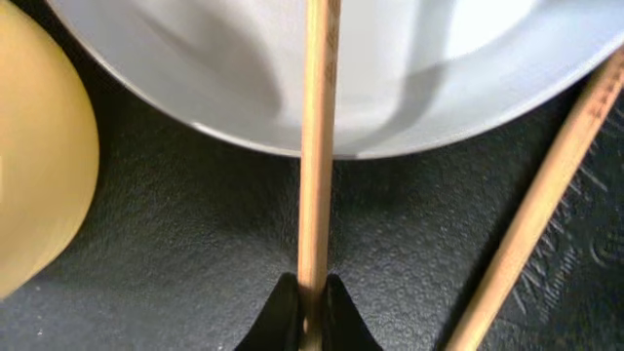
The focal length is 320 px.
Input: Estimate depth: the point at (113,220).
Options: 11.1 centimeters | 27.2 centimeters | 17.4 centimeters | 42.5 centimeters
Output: 11.1 centimeters
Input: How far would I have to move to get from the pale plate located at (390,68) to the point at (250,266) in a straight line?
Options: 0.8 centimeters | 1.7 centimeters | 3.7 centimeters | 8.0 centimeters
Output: 8.0 centimeters
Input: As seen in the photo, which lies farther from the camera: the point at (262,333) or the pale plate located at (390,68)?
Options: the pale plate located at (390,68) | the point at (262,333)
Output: the pale plate located at (390,68)
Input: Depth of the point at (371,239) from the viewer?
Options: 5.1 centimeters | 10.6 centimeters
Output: 10.6 centimeters
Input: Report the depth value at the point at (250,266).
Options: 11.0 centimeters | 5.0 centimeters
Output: 11.0 centimeters
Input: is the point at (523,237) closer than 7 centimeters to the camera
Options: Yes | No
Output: No
